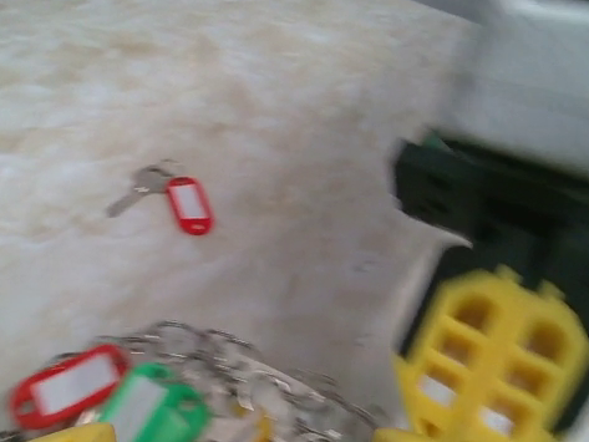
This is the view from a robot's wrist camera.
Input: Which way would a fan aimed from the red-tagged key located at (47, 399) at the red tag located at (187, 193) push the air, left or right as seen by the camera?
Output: right
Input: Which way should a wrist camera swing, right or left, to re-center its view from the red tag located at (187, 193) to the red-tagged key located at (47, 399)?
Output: left
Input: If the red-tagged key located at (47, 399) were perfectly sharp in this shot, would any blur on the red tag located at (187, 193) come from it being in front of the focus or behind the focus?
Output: behind the focus
